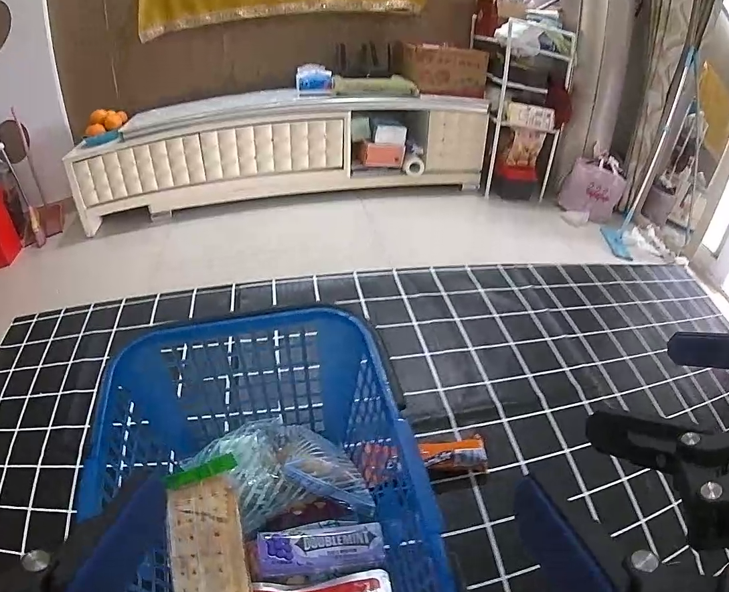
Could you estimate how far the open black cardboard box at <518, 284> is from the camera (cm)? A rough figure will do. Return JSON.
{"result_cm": null}
Camera-wise, the spot at pixel <177, 104> or the blue plastic basket at <264, 331>, which is closer? Return JSON.
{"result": "blue plastic basket at <264, 331>"}
Point to a purple Doublemint gum pack. Return JSON.
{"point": [324, 545]}
